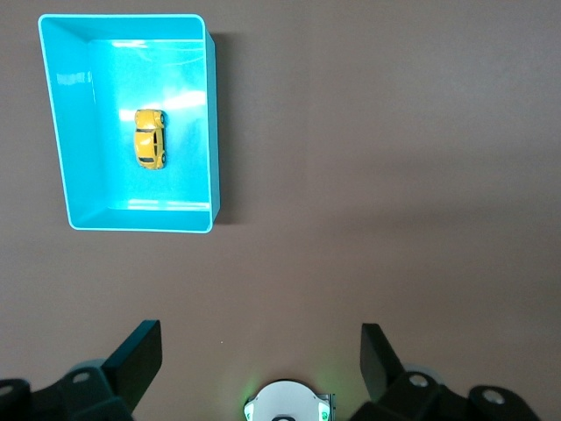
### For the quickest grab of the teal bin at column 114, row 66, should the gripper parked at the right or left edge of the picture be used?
left

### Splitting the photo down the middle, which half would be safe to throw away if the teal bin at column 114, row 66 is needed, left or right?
right

